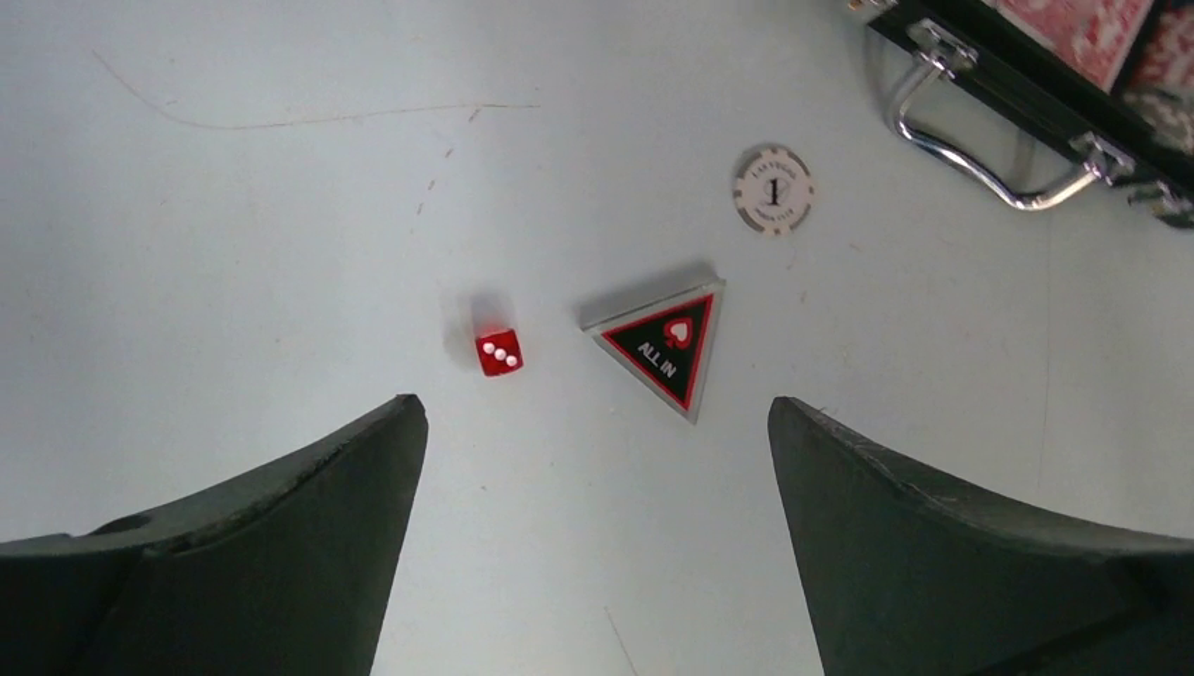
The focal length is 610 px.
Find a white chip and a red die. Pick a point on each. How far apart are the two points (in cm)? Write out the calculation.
White chip: pixel (773, 179), depth ≈ 28.6 cm
Red die: pixel (499, 352), depth ≈ 25.4 cm
Gap in the image plane ≈ 14.9 cm
Depth gap = 28.6 - 25.4 = 3.2 cm
Straight-line distance = √(gap in the image plane² + depth gap²) = √(14.9² + 3.2²) = 15.2 cm
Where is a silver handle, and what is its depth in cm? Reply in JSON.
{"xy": [946, 57], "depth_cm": 26.6}
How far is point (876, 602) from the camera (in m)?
0.092
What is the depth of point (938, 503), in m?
0.082
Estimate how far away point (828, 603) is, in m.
0.112
